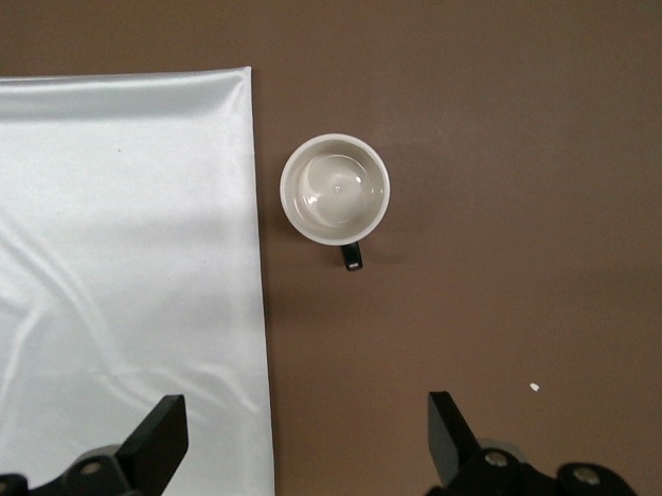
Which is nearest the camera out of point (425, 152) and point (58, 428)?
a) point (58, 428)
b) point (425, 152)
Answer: b
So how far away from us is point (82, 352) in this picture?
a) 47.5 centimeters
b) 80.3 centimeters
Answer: a
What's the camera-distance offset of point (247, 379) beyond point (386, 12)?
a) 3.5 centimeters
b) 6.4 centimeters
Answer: b
